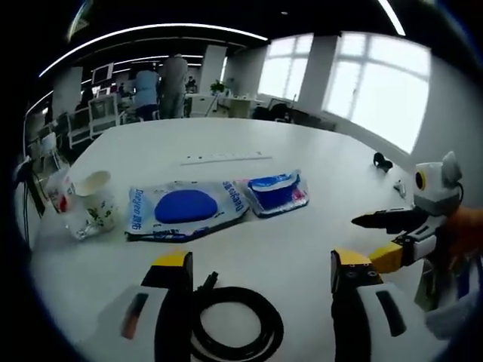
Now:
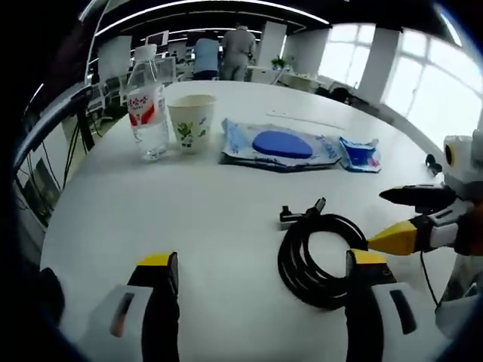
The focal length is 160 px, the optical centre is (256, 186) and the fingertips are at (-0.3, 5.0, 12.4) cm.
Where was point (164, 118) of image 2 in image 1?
[78, 202]
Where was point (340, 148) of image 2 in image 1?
[249, 195]
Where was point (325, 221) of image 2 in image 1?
[222, 293]
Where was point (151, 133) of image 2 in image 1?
[72, 216]
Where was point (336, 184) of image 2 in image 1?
[244, 242]
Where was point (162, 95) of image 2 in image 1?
[69, 183]
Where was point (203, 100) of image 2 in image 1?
[98, 184]
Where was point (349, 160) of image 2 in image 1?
[260, 207]
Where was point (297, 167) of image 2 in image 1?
[196, 234]
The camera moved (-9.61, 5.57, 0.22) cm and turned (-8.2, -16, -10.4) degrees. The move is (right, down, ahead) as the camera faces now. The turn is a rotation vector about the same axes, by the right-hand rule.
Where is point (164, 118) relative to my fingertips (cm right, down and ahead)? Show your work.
Same point in image 1: (78, 202)
Lens distortion: too large to triangulate
Estimated depth: about 19.0 cm
Right of the camera: about -13.4 cm
Down from the camera: about -9.8 cm
Offset = (right, down, depth) - fingertips = (-13.4, -9.8, 19.0) - (-0.3, 5.0, 12.4) = (-13.1, -14.8, 6.6) cm
Is that point where the fingertips would close? no
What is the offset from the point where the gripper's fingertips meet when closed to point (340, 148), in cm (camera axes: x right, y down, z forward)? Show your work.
Same point in image 1: (249, 195)
Lens distortion: too large to triangulate
Estimated depth: about 27.7 cm
Right of the camera: about 16.5 cm
Down from the camera: about -7.5 cm
Offset = (right, down, depth) - fingertips = (16.5, -7.5, 27.7) - (-0.3, 5.0, 12.4) = (16.8, -12.5, 15.3) cm
Is that point where the fingertips would close? no
